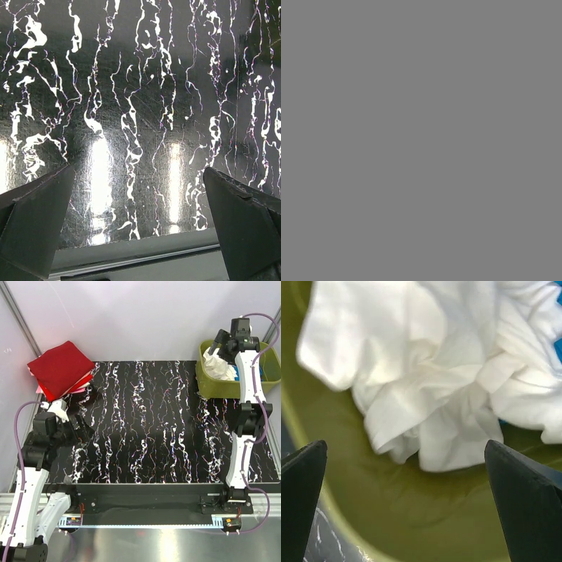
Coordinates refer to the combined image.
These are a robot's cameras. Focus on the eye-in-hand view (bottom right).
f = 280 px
Input: Estimate depth: the white t-shirt at pixel (426, 364).
Output: 21.8 cm
Input: Horizontally speaking, is the white t-shirt at pixel (426, 364) right of the tool tip? (yes/no)
Output: Yes
Input: How much lateral travel brings the tool tip in line with the bin at pixel (412, 522)?
Output: Right by 0.5 cm
